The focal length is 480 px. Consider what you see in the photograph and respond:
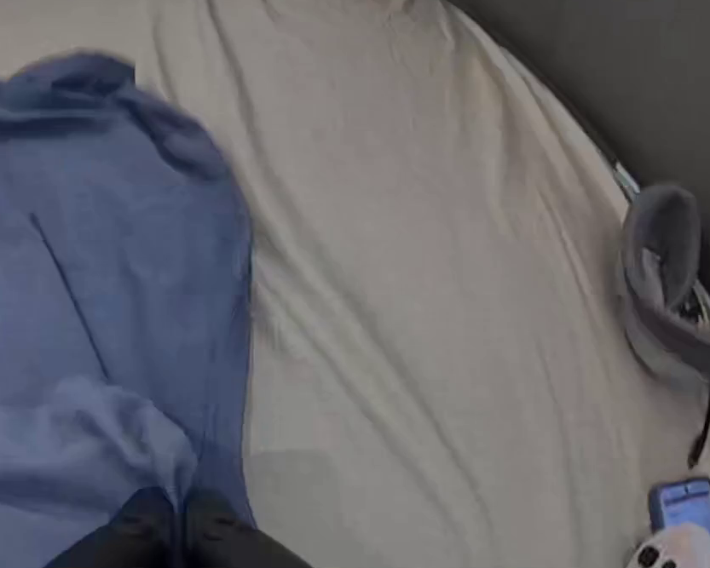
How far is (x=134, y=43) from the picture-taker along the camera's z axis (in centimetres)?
47.9

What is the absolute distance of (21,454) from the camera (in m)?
0.17

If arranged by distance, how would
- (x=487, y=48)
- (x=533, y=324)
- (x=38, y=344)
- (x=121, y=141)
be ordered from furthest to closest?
1. (x=487, y=48)
2. (x=533, y=324)
3. (x=121, y=141)
4. (x=38, y=344)

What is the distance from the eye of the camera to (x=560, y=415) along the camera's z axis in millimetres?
308

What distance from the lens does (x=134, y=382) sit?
0.22m

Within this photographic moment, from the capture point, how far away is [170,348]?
0.24 m

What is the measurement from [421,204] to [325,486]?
242 millimetres

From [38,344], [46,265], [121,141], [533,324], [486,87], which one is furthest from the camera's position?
[486,87]

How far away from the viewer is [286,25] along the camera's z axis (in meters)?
0.58

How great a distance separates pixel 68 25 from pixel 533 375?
0.64 metres

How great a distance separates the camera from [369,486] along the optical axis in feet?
0.79

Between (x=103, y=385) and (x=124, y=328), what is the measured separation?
0.128 ft

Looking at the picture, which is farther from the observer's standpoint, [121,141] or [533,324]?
[533,324]

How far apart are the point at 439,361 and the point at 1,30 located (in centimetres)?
65.2

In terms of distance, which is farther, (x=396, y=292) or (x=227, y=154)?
(x=227, y=154)

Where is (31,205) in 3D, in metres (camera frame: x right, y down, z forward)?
(-0.206, -0.054, 0.262)

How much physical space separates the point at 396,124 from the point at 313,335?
271 millimetres

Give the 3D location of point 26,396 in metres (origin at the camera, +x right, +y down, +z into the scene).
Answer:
(-0.157, 0.057, 0.194)

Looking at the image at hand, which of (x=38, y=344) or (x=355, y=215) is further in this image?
(x=355, y=215)

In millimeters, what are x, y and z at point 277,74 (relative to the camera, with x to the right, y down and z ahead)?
(-71, -223, 486)

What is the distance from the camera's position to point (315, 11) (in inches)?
25.44

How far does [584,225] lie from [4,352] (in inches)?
19.06

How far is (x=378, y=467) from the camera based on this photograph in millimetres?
249
